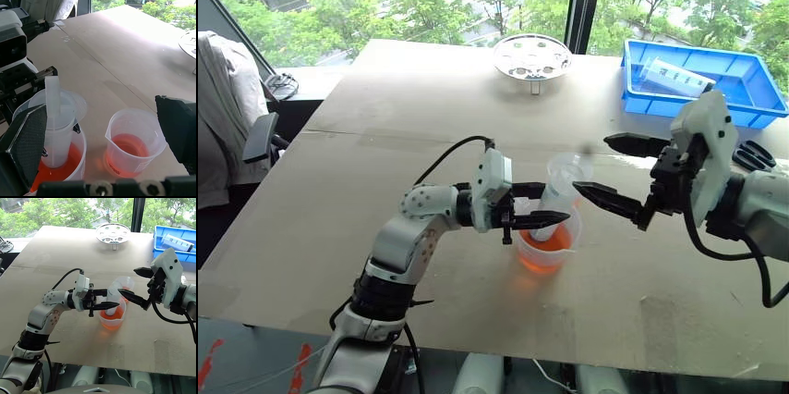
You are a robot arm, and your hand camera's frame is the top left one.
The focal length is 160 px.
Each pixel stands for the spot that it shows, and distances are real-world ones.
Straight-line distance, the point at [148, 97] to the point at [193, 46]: 23.9 centimetres.
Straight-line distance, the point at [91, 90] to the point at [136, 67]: 16.4 centimetres.
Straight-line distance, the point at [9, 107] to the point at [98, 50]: 40.1 centimetres.
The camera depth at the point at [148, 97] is 39.0 centimetres.
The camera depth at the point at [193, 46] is 48.6 centimetres.
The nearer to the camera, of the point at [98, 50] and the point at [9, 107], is the point at [9, 107].
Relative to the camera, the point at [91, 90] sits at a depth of 39.2 centimetres.
